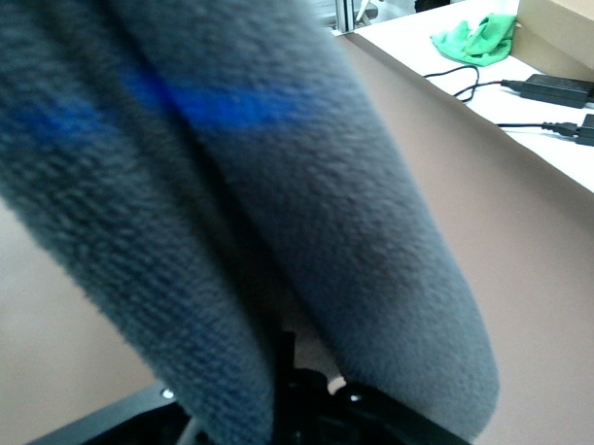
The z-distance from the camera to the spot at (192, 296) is 7.9 cm.
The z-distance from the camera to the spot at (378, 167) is 8.3 cm.
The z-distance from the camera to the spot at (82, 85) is 6.8 cm.
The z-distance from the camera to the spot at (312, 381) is 11.0 cm.
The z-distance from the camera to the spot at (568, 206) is 48.5 cm.
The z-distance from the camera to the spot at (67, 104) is 6.6 cm.
